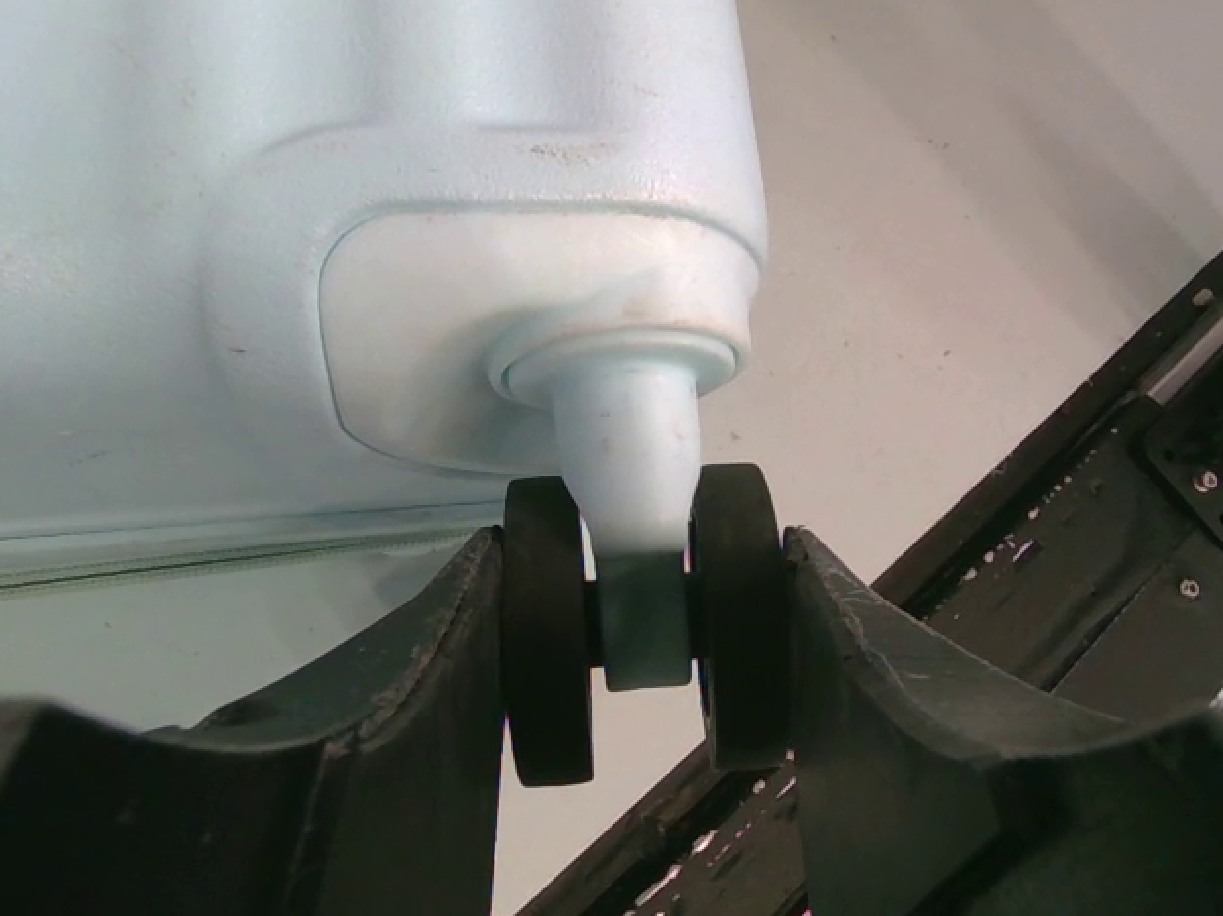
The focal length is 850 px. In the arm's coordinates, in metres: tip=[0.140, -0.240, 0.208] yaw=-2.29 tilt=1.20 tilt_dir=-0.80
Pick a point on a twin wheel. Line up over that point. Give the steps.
Twin wheel: at (645, 631)
Spot straight below the gripper: (654, 548)
Error right in the image ≈ -0.005 m
Error up in the image ≈ -0.016 m
Image right, in the arm's axes = (cos(yaw), sin(yaw)) = (cos(-2.29), sin(-2.29)) = (-0.659, -0.752)
Image up, in the arm's axes = (-sin(yaw), cos(yaw)) = (0.752, -0.659)
Move = error right * image right + error up * image up = -0.005 * (-0.659, -0.752) + (-0.016) * (0.752, -0.659) = (-0.009, 0.014) m
Target = tip + move = (0.140, -0.240) + (-0.009, 0.014) = (0.131, -0.226) m
Length of the move = sqrt((-0.009)^2 + 0.014^2) = 0.017 m
Lined up already (within 0.02 m)? 0.017 < 0.02, so yes
